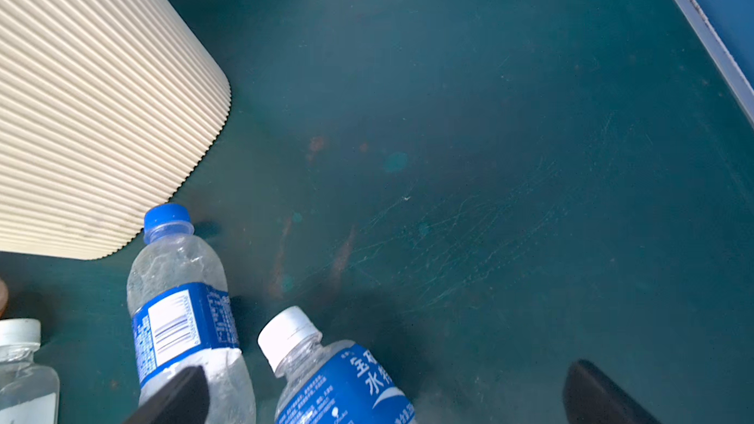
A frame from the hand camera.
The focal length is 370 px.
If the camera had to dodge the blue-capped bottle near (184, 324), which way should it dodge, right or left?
right
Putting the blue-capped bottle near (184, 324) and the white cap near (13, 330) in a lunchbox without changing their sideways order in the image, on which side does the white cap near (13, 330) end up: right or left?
left
